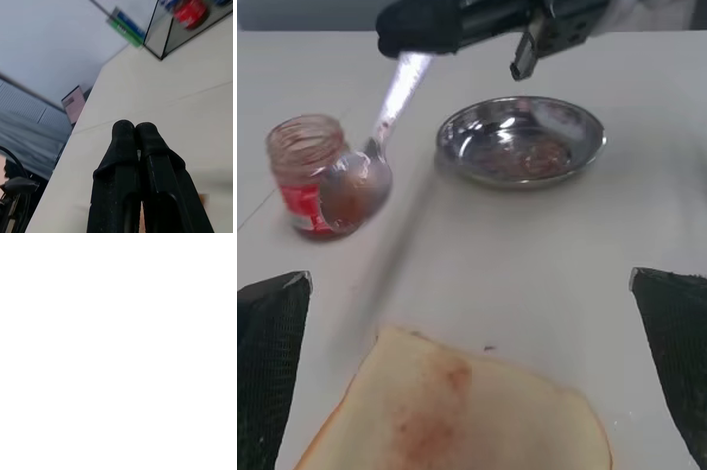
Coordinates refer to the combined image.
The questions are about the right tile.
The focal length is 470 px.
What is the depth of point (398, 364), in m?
0.275
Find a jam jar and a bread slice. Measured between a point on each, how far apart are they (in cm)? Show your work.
Jam jar: at (305, 175), depth ≈ 34.1 cm
Bread slice: at (453, 444), depth ≈ 23.7 cm
Gap in the image plane ≈ 18.4 cm
Depth gap = 34.1 - 23.7 = 10.4 cm
Straight-line distance = sqrt(gap in the image plane^2 + depth gap^2) = sqrt(18.4^2 + 10.4^2) = 21.1 cm
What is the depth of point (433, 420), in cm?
24.7
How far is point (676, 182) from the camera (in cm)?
38.0
